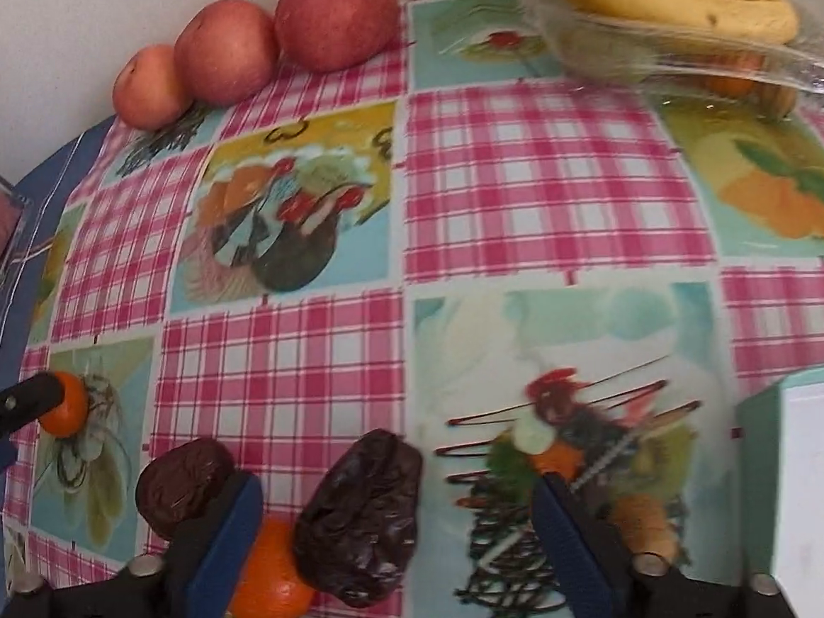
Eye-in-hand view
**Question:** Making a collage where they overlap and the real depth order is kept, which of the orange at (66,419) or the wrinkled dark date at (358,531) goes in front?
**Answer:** the wrinkled dark date

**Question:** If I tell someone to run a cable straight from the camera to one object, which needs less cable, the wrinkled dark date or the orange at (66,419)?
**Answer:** the wrinkled dark date

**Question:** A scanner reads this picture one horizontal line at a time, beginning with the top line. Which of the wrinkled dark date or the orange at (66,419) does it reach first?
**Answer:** the orange

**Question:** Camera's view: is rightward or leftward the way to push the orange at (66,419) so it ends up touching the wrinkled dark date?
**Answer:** rightward

